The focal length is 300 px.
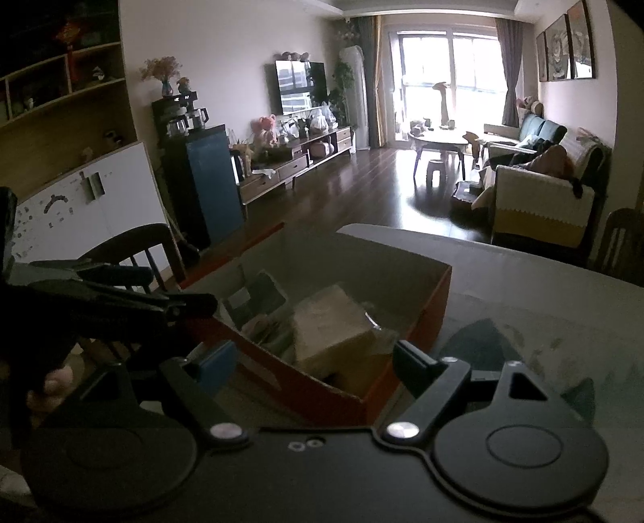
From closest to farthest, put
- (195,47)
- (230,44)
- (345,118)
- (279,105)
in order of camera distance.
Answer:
(195,47) → (230,44) → (279,105) → (345,118)

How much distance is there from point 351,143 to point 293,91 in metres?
1.230

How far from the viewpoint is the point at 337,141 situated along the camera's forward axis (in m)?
3.640

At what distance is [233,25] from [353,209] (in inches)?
87.83

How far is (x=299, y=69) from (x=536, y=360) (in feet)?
12.582

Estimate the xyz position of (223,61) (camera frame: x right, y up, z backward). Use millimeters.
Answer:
(-856, 1985, -2166)

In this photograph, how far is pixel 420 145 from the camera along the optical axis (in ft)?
9.377

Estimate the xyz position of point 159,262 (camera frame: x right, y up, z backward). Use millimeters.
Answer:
(-1066, 87, -1854)

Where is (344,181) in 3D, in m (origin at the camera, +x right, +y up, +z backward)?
(0.317, 1.046, -3.210)

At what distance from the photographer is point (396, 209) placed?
2.516 m

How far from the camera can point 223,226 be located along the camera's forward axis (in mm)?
2268

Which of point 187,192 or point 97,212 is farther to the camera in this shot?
point 187,192

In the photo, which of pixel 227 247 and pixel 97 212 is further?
pixel 227 247

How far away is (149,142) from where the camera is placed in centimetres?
183.1

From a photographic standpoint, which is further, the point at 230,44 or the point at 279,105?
the point at 279,105

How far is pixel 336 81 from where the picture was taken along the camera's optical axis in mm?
3658

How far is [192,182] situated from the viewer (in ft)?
6.358

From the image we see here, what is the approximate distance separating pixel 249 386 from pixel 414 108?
15.916 feet

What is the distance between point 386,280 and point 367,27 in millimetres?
4665

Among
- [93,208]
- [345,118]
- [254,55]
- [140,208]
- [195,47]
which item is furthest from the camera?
[345,118]

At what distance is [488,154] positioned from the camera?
222.4 cm

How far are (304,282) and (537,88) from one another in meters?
4.550

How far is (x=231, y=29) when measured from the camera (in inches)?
81.95
